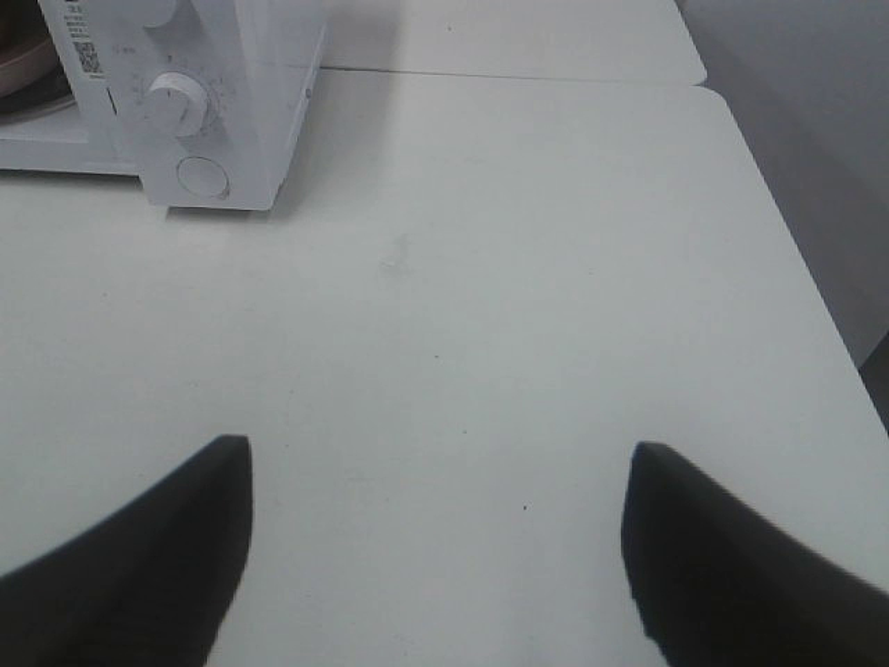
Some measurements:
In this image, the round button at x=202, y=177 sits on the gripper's left.
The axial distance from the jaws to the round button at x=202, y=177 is 395 mm.
